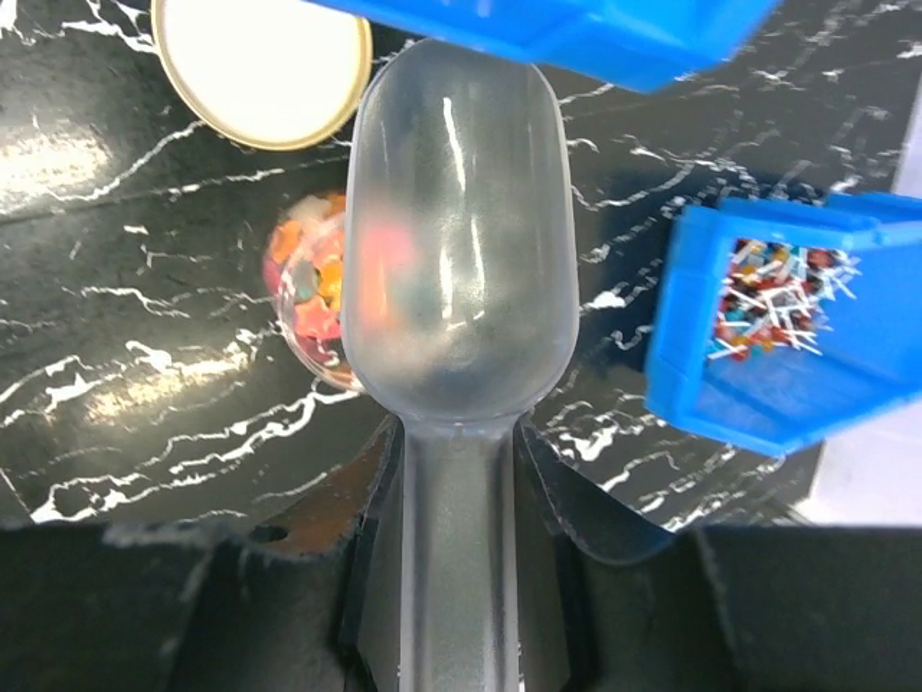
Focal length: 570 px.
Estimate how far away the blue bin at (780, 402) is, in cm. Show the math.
Actual size ≈ 16.8 cm
Opposite edges: (783, 202), (783, 453)
Size in pixels = 453 − 202 = 251 px
Depth = focal length × actual size ÷ size in pixels = 570 × 16.8 ÷ 251 = 38.2 cm
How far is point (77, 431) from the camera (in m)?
0.266
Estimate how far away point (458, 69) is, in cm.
12.0
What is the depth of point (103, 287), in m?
0.248
